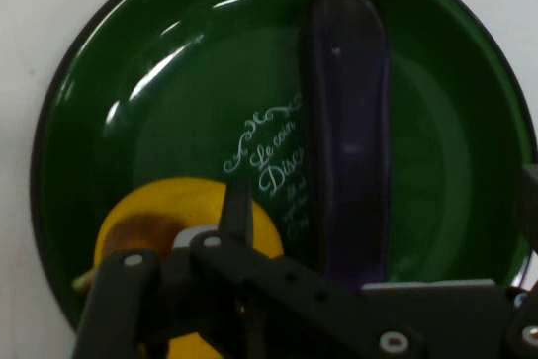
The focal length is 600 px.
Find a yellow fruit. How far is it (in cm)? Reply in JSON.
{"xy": [157, 225], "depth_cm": 20.7}
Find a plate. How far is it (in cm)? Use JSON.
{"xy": [176, 81], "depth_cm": 30.0}
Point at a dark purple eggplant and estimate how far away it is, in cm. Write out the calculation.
Position in the image: (348, 133)
Opposite edges: (307, 136), (389, 136)
Size in the image = 389 - 307 = 82 px
Actual size ~ 3.7 cm
Distance = focal length * actual size / size in the image = 600 * 3.7 / 82 = 27.1 cm
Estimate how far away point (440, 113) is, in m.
0.297
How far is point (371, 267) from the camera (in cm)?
24.9
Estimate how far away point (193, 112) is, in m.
0.297
